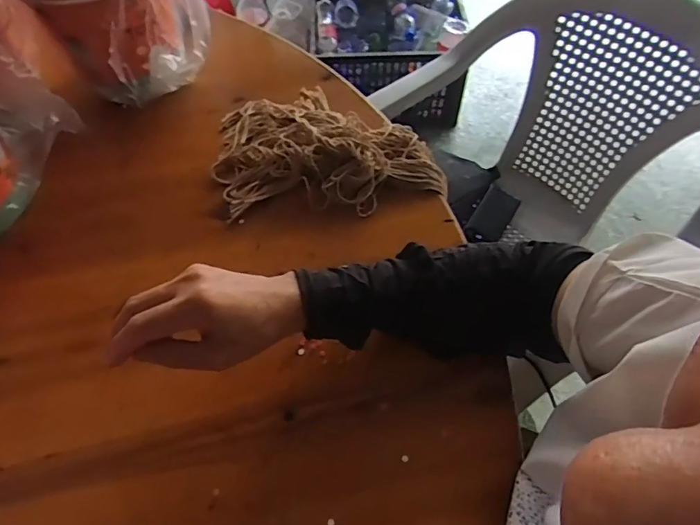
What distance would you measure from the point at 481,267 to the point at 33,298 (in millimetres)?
425

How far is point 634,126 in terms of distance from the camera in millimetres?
814

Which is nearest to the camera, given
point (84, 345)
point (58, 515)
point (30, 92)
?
point (58, 515)

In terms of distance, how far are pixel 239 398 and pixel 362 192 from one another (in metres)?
0.242

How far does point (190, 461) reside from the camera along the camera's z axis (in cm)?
38.1

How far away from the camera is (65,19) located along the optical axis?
1.663 ft

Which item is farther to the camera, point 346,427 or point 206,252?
point 206,252

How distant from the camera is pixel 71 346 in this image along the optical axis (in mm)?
428

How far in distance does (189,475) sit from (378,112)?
0.443 metres

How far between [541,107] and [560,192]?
17.7 cm

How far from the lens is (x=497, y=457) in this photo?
0.369 meters

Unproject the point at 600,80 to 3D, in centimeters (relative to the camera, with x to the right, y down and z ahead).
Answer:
(43.2, -31.3, 82.4)

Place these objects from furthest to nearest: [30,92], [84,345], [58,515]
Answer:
1. [30,92]
2. [84,345]
3. [58,515]

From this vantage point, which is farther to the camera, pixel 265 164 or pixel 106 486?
pixel 265 164

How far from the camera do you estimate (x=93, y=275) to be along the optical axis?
0.486m

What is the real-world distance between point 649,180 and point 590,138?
76.1 cm

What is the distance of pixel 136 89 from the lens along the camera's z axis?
1.893 feet

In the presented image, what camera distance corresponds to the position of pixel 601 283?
32.7 cm

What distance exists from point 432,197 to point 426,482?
0.288 metres

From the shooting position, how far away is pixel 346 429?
0.395 metres

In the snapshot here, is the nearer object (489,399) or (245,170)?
(489,399)

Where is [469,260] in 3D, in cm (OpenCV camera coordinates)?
(9.8, -0.2, 39.0)

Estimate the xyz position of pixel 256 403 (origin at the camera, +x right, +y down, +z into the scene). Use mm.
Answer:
(-79, 119, 403)
